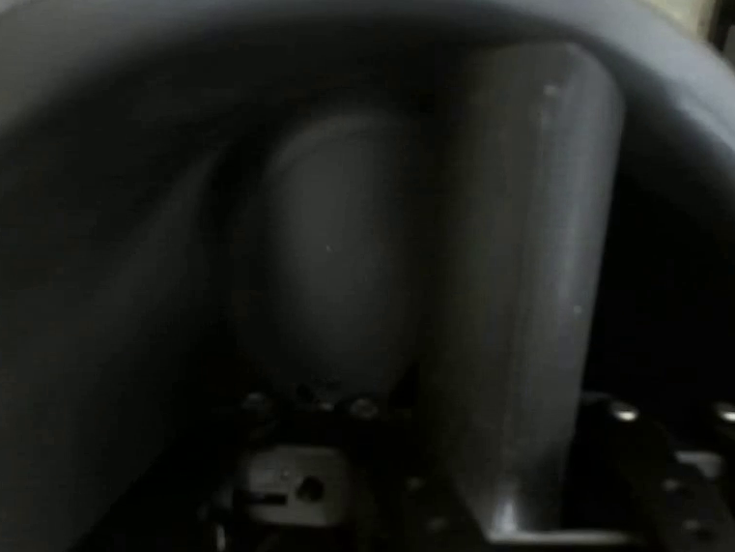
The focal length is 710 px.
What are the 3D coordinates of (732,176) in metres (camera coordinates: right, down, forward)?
(0.058, -0.016, 0.118)

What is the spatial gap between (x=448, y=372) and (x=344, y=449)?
0.068 ft

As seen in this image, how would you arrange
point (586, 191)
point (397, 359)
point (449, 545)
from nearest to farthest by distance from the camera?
point (449, 545) < point (586, 191) < point (397, 359)

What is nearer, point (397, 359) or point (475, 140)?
point (475, 140)

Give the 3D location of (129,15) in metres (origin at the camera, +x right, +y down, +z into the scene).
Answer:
(-0.031, -0.034, 0.093)

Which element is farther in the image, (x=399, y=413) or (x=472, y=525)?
(x=399, y=413)

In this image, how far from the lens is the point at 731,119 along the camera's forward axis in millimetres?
114

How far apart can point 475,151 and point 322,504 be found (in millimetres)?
57

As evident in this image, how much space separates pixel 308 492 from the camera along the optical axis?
0.10 metres

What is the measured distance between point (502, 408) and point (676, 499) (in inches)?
1.03

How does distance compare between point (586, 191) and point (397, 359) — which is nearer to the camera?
point (586, 191)

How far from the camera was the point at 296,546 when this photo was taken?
9.8 cm

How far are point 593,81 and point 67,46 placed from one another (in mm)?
73

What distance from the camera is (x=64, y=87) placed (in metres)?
0.10

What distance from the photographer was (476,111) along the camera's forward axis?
10.8cm

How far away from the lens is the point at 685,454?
0.371 feet

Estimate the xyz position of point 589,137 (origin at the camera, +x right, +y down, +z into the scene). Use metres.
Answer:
(0.032, -0.020, 0.105)

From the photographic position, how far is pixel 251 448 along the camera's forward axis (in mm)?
111

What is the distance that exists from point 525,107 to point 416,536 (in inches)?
2.41

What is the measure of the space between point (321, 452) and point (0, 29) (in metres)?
0.07

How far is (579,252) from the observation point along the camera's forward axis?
108mm

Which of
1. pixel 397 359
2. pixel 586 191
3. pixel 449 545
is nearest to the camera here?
pixel 449 545

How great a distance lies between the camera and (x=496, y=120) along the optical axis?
10.6 centimetres
